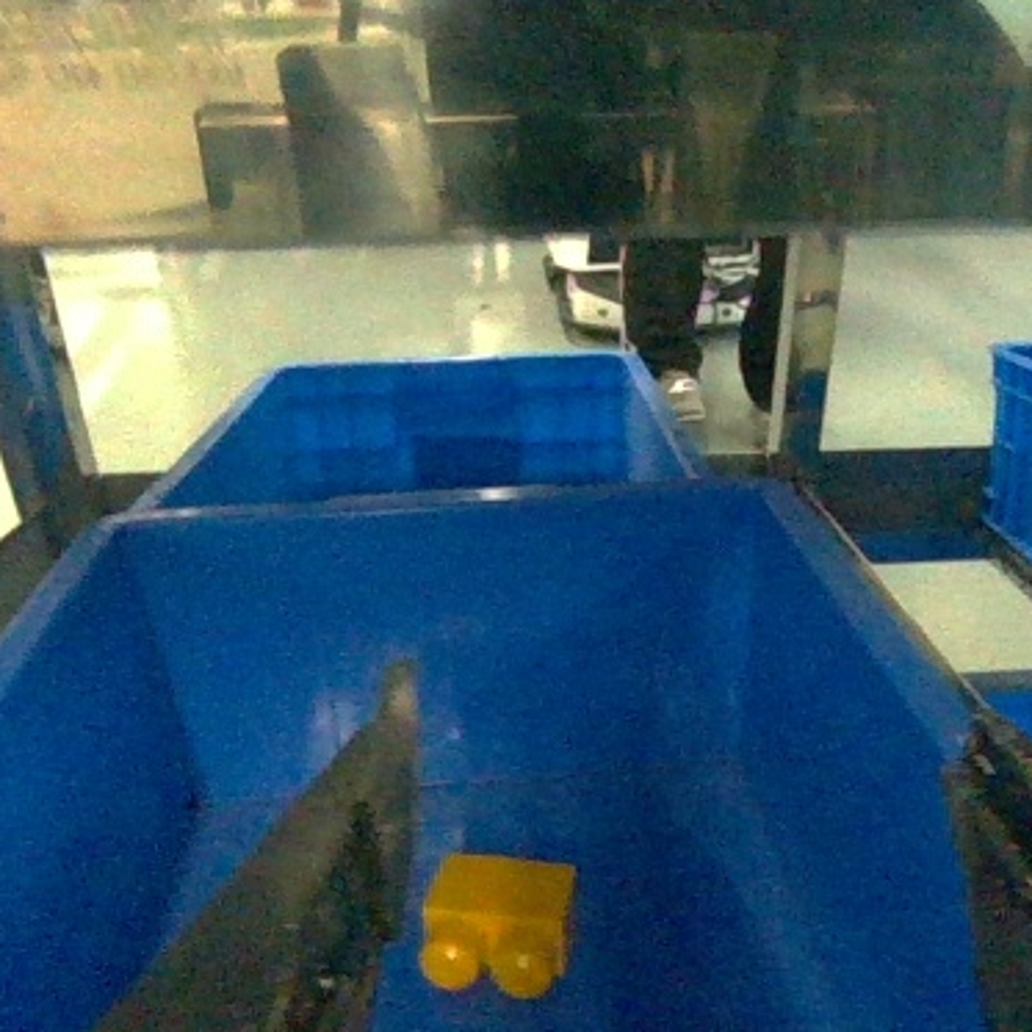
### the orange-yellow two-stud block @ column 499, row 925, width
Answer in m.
0.065

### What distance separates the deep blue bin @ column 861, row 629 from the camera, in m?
0.445

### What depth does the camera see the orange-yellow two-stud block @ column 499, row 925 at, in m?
0.490

